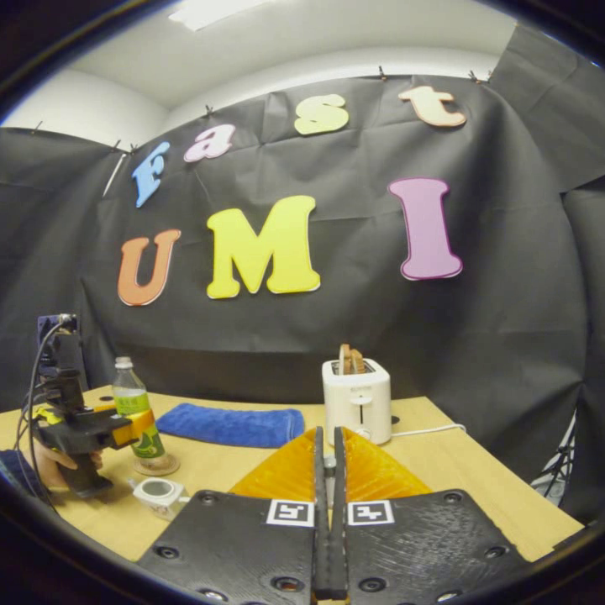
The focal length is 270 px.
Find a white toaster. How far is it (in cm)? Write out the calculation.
Position in the image: (357, 391)
Edge pixels: (324, 402), (390, 400)
Span in the image = sqrt((390 - 324)**2 + (402 - 400)**2) = 66 px
Real span ~ 11.4 cm
Depth = focal length * real span / span in the image = 270 * 11.4 / 66 = 46.6 cm
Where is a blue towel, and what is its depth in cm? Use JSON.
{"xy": [230, 427], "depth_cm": 50.4}
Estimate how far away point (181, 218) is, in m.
0.769
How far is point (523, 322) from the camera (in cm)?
51.1
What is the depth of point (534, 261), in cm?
49.7
